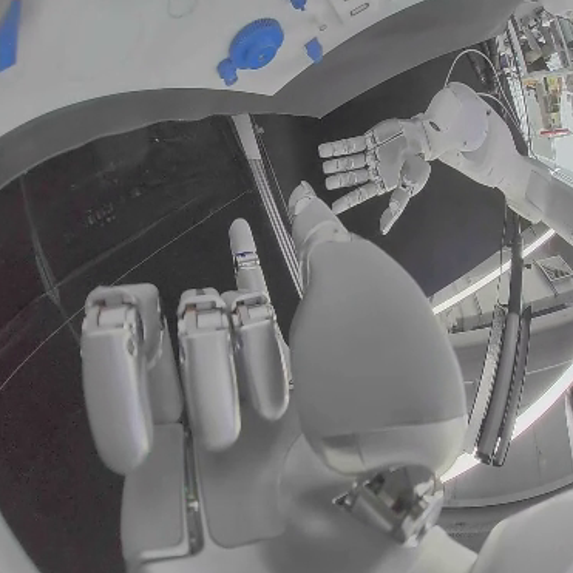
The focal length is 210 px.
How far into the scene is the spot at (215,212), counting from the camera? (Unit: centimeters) 72.3 centimetres
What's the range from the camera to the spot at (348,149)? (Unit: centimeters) 29.0 centimetres
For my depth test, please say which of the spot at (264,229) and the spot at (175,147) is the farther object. the spot at (264,229)
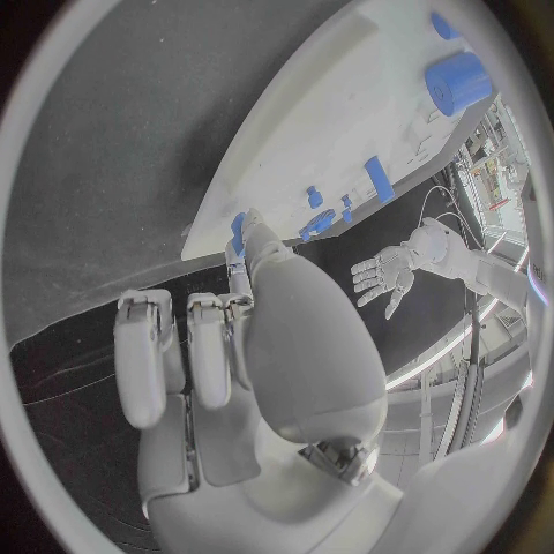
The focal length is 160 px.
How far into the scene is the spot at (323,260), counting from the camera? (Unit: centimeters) 112.7 centimetres
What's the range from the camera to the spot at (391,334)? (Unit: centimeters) 93.9 centimetres
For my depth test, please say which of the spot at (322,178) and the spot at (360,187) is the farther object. the spot at (360,187)
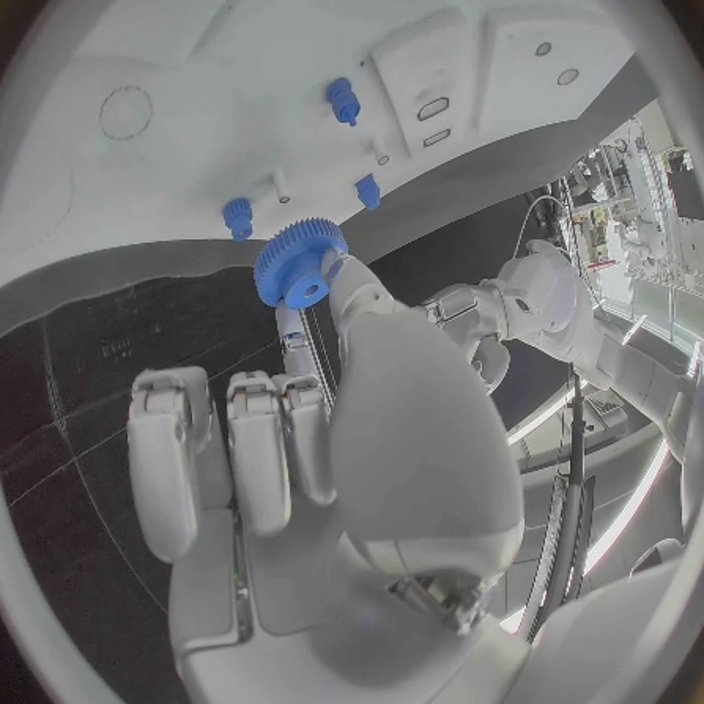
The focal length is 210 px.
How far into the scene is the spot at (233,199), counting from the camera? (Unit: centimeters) 12.4 centimetres
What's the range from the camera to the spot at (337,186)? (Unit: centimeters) 17.6 centimetres
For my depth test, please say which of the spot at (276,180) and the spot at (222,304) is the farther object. the spot at (222,304)
